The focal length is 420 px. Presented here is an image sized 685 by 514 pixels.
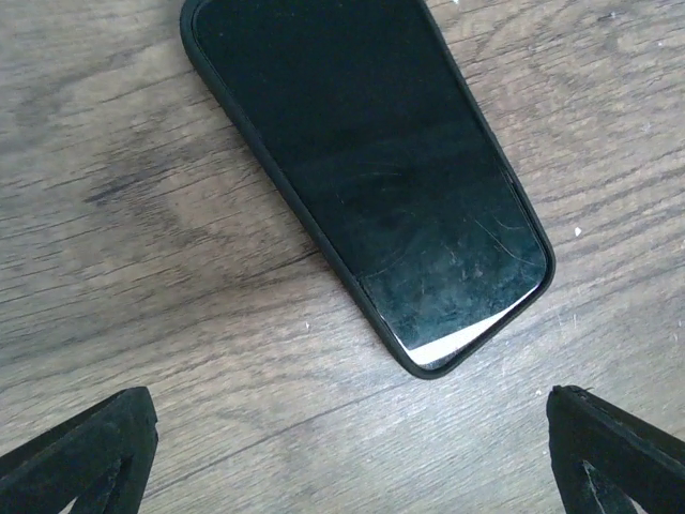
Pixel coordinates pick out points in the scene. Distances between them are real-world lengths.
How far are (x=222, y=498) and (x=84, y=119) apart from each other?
135mm

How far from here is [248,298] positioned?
145 mm

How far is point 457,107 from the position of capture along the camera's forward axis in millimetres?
147

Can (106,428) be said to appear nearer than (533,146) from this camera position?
Yes

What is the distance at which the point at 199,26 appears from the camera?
12.2 centimetres

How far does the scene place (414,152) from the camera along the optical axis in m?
0.144

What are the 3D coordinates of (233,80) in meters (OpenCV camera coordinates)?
(-0.034, -0.054, 0.126)

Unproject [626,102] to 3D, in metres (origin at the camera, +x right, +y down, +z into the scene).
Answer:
(0.124, -0.070, 0.183)

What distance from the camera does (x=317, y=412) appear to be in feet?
0.513

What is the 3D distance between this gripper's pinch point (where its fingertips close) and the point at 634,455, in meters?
0.054

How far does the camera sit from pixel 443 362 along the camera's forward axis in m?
0.157

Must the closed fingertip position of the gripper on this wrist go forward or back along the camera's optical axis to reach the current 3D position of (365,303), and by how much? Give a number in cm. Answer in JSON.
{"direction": "forward", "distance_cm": 5.1}

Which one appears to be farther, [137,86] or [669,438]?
[137,86]

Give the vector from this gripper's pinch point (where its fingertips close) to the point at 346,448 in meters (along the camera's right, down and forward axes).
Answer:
(-0.001, 0.038, 0.066)

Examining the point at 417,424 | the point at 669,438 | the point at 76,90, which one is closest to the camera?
the point at 669,438

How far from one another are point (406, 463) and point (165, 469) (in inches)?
3.59

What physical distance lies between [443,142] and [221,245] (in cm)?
8.5

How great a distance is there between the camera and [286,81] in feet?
0.427

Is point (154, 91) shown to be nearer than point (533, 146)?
Yes

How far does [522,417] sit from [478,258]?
8.0 cm

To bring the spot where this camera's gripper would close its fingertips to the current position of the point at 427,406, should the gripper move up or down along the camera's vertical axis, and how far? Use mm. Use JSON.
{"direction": "down", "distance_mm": 24}

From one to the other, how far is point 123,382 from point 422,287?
10.6cm

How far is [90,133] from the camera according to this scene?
12.6 cm

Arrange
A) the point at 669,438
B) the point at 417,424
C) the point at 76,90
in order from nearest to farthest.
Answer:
the point at 669,438, the point at 76,90, the point at 417,424

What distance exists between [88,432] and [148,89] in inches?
4.05

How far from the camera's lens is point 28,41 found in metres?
0.120

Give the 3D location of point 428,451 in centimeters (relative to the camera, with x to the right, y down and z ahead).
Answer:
(3.4, 7.9, 17.2)
